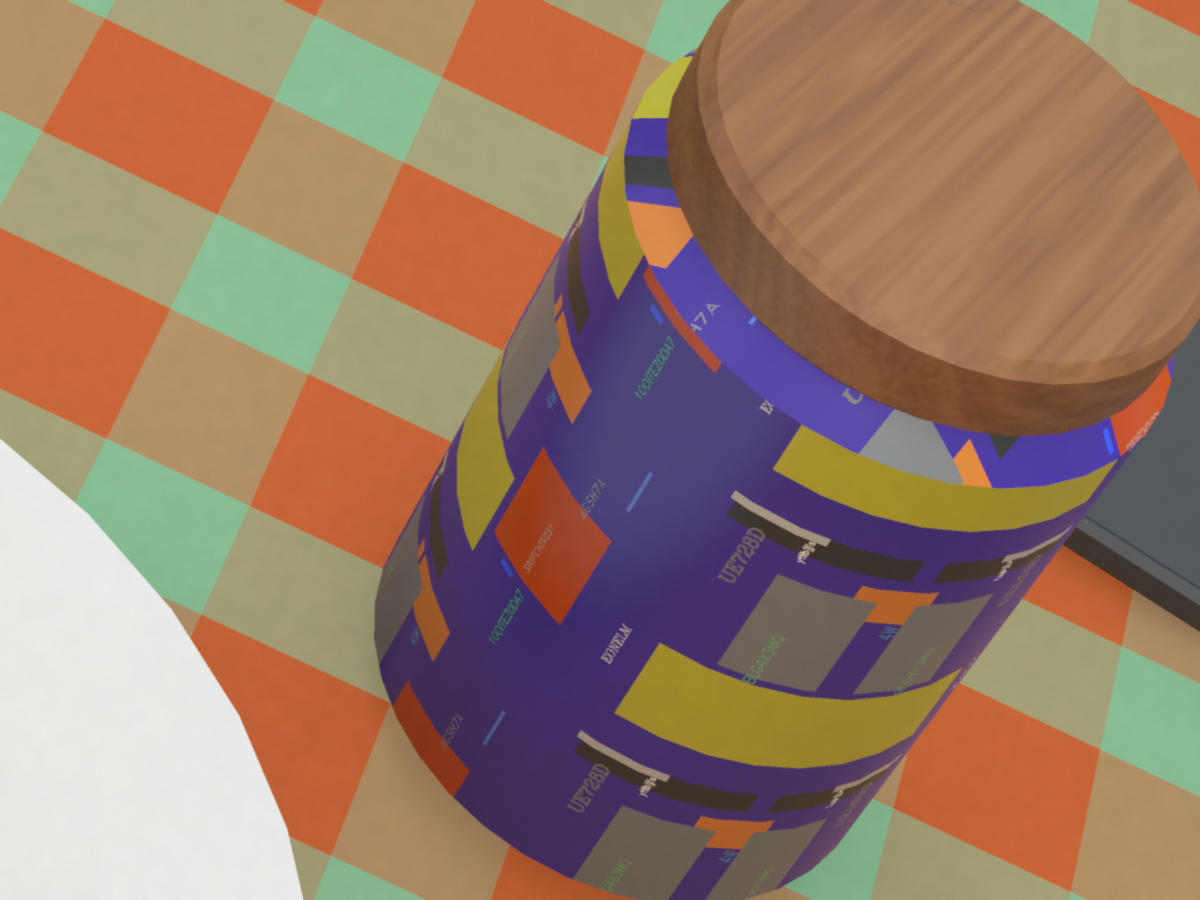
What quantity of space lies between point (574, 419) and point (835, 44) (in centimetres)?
6.3

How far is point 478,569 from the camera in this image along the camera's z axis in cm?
58.1

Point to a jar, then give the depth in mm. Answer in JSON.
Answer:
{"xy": [787, 435], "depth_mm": 528}

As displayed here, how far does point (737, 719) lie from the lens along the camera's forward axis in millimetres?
568

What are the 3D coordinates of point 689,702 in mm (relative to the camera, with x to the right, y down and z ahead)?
(13, 36, 567)

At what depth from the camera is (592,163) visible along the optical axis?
712 millimetres

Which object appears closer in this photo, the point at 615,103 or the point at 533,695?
the point at 533,695

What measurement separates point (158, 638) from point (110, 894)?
0.040 metres

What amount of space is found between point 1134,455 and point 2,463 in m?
0.219

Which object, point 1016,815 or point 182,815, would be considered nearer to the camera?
point 182,815

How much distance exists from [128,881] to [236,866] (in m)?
0.015

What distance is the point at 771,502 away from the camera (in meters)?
0.537

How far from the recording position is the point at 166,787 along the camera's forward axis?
1.850ft

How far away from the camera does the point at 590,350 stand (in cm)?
55.0

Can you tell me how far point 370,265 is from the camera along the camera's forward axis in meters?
0.674

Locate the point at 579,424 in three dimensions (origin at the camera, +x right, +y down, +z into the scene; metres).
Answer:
(-0.003, -0.004, 0.554)

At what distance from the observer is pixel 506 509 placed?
573 mm

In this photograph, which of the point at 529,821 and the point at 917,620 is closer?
the point at 917,620
